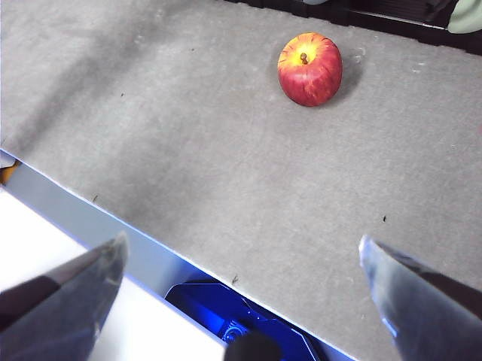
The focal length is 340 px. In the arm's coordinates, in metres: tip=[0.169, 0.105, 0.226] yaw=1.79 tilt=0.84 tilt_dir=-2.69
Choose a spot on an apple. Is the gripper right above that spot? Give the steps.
Apple: at (310, 68)
Going straight down, the gripper lands at: (300, 301)
Offset right in the picture ≈ 0.030 m
Offset up in the picture ≈ 0.218 m
Picture right, in the arm's axes = (cos(yaw), sin(yaw)) = (cos(1.79), sin(1.79)) = (-0.217, 0.976)
Picture up, in the arm's axes = (-sin(yaw), cos(yaw)) = (-0.976, -0.217)
Move = offset right · picture right + offset up · picture up = 0.030 · (-0.217, 0.976) + 0.218 · (-0.976, -0.217) = (-0.219, -0.018) m
Target = tip + move = (0.169, 0.105) + (-0.219, -0.018) = (-0.050, 0.087) m
Length of the move = √((-0.219)² + (-0.018)²) = 0.220 m
Lined up (within 0.02 m)? 0.220 ≥ 0.02, so no
